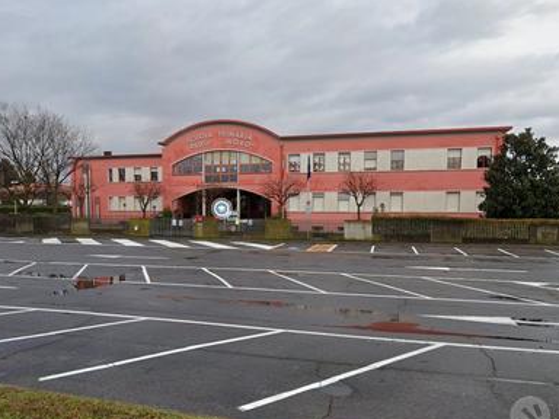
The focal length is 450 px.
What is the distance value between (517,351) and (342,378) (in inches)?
140

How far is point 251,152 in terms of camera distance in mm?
45116

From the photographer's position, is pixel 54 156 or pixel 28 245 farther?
pixel 54 156

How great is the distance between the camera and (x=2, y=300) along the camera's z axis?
1221 centimetres

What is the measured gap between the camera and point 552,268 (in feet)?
63.7

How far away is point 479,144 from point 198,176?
2675 cm

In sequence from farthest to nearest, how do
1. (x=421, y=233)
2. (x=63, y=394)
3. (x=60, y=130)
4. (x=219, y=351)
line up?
(x=60, y=130), (x=421, y=233), (x=219, y=351), (x=63, y=394)

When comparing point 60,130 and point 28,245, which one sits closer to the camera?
point 28,245

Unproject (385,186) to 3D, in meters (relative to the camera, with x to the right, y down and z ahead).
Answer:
(9.83, -2.09, 42.34)

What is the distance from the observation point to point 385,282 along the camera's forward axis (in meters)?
15.3

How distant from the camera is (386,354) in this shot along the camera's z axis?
7546 millimetres

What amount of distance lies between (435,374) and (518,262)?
17.3 meters

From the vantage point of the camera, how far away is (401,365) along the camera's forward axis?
276 inches

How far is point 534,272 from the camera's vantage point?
18094 millimetres

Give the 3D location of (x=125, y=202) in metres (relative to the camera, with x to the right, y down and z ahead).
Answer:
(-17.34, -0.73, 50.96)

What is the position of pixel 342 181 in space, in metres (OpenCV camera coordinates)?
(6.00, -2.68, 43.04)

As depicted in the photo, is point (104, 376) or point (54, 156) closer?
point (104, 376)

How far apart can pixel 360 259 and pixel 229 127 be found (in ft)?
88.4

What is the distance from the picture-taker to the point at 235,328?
9.27m

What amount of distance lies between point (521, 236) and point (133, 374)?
30.1 metres

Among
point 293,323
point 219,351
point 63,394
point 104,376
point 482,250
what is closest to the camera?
point 63,394

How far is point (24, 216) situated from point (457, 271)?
37.8 meters

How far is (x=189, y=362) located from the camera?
23.1 feet
